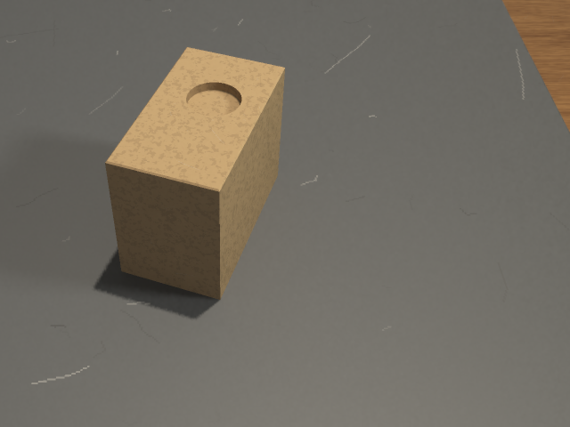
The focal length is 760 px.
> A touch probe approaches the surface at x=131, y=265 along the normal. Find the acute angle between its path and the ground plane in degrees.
0
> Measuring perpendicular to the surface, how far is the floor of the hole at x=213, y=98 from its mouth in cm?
0.3
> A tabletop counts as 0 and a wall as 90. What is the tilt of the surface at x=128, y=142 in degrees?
0
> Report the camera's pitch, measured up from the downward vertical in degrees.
44
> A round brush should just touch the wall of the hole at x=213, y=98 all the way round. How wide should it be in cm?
1.8
